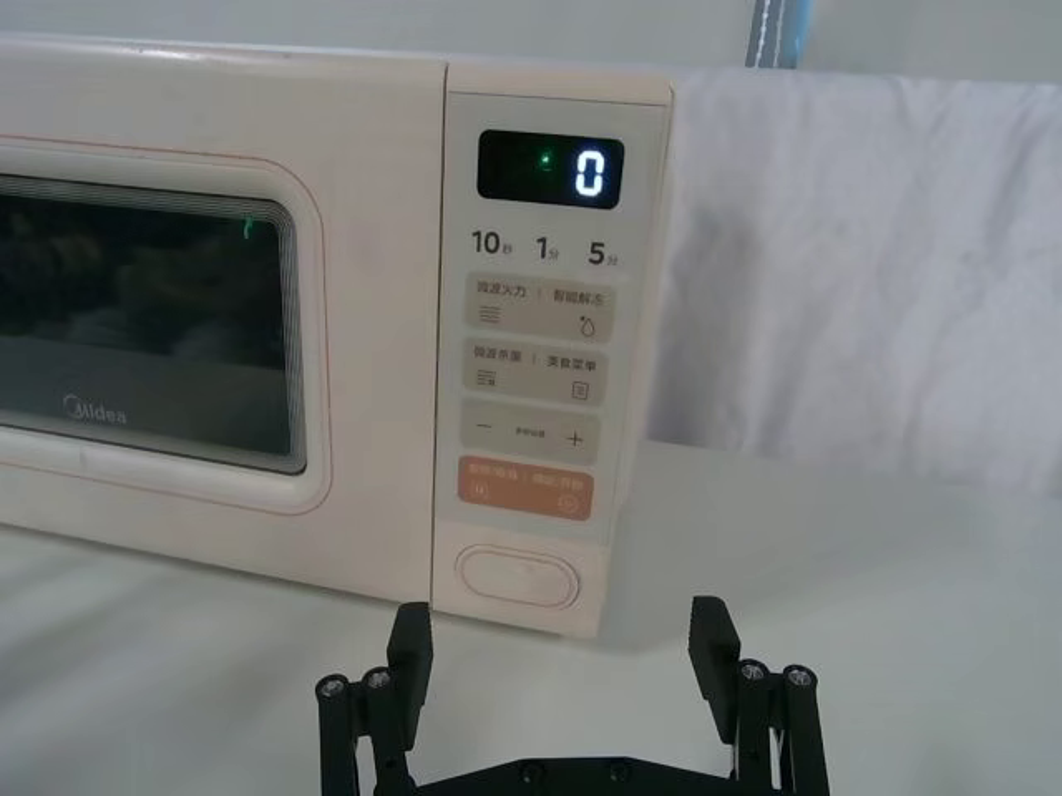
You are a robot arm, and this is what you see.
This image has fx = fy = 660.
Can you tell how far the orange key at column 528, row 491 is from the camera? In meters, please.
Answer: 0.278 m.
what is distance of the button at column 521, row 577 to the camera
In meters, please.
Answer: 0.295 m.
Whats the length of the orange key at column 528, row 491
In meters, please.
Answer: 0.057 m.
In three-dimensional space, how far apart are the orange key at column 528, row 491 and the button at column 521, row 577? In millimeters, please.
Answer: 45 mm.
